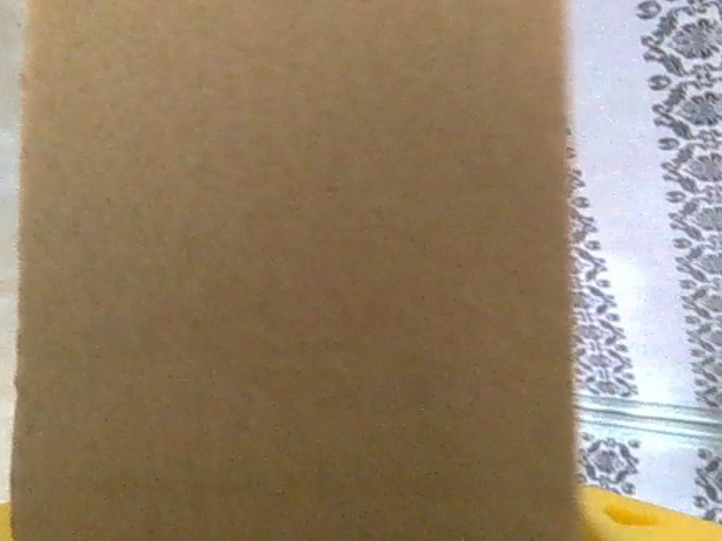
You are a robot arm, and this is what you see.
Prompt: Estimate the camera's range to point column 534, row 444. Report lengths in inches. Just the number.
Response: 2.4

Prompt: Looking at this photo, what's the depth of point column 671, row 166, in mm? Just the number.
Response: 532

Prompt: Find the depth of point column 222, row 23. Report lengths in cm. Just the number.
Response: 5.9

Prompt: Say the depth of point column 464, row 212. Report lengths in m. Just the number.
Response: 0.060

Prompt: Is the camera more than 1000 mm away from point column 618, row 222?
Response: nope

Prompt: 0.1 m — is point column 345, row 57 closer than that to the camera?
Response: yep

